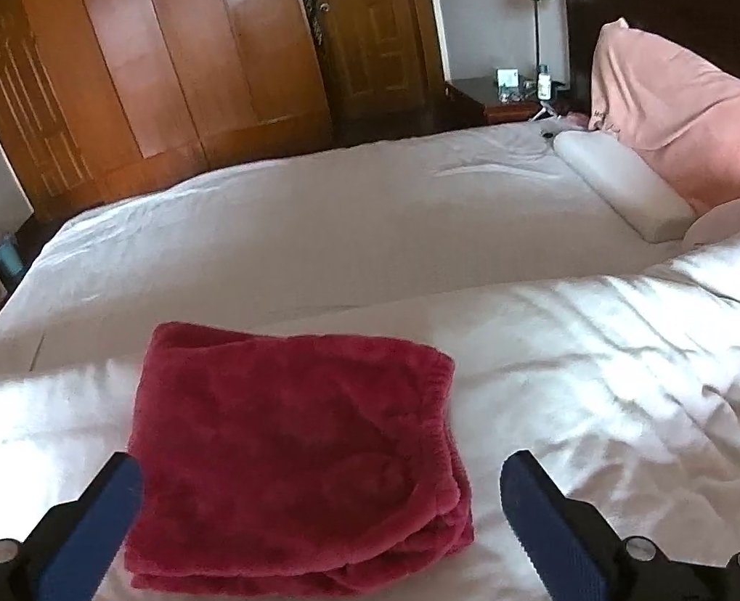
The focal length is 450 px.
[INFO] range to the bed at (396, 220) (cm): 103.8
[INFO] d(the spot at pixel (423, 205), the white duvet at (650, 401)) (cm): 74.1
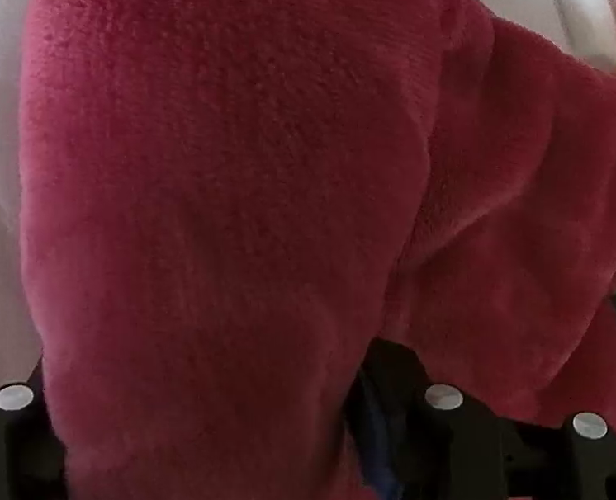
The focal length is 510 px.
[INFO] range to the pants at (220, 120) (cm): 7.0
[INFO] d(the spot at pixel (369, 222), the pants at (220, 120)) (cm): 2.9
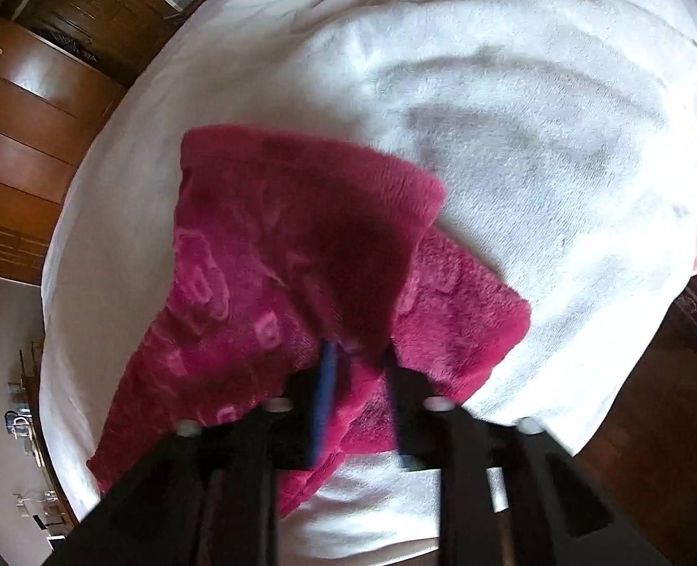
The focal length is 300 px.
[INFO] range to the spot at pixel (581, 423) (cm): 15.0
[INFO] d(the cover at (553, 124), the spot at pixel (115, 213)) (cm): 48.5
